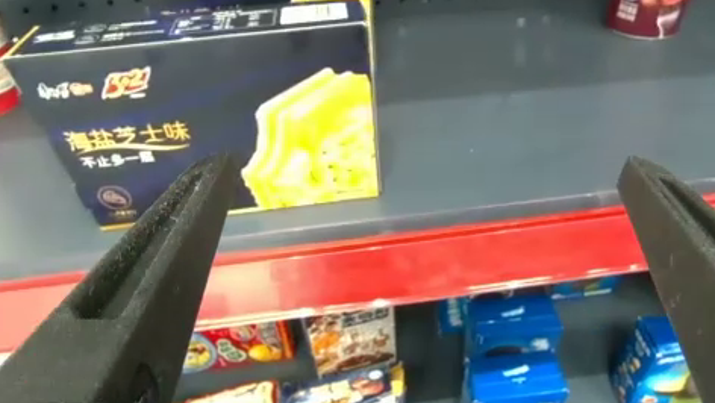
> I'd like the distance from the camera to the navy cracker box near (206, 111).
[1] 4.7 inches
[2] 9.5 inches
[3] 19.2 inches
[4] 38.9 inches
[2] 9.5 inches
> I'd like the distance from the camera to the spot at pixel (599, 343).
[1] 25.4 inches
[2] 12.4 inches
[1] 25.4 inches
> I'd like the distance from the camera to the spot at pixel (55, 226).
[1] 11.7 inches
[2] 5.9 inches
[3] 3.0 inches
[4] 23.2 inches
[1] 11.7 inches
